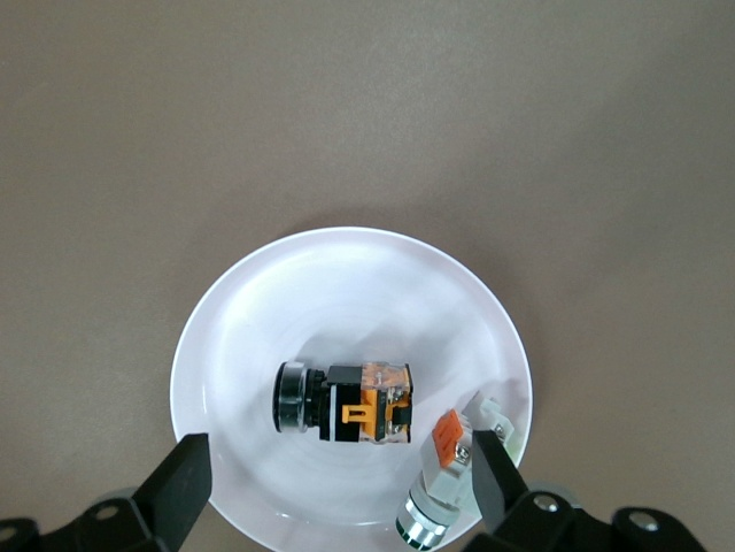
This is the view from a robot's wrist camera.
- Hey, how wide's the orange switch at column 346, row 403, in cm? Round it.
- Probably around 4 centimetres.
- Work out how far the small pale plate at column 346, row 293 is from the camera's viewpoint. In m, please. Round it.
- Maybe 0.23 metres.
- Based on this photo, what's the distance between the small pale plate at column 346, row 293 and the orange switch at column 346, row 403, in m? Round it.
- Roughly 0.06 metres in a straight line.
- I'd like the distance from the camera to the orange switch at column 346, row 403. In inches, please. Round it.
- It's roughly 8 inches from the lens.
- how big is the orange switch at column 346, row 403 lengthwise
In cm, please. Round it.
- Roughly 7 centimetres.
